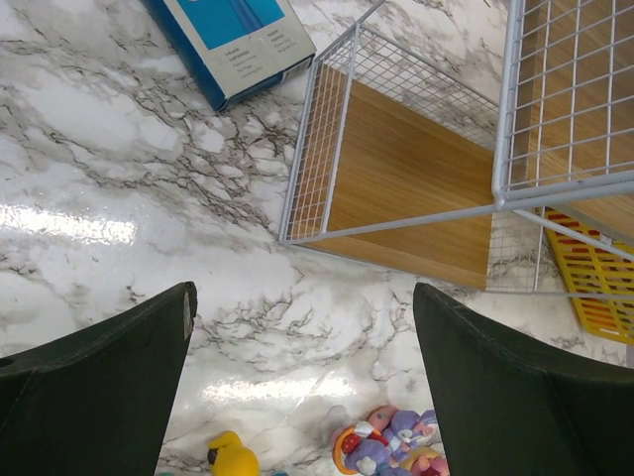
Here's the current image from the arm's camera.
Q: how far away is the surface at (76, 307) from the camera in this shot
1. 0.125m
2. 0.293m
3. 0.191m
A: 2.
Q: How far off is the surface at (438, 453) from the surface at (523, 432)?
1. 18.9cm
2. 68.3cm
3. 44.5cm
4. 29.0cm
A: 3.
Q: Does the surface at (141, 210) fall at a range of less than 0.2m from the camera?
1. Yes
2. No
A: 2.
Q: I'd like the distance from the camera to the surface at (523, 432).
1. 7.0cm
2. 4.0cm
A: 1.
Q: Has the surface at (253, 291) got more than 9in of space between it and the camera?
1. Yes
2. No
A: 1.
